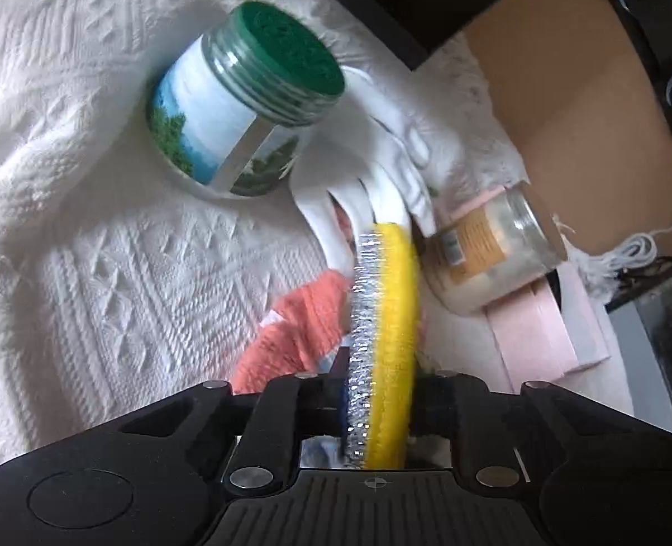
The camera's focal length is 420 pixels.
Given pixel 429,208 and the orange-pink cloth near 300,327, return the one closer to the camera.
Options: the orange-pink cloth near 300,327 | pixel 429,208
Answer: the orange-pink cloth near 300,327
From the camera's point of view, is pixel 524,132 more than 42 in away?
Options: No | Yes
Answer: No
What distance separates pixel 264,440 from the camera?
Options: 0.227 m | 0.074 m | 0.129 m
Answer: 0.074 m
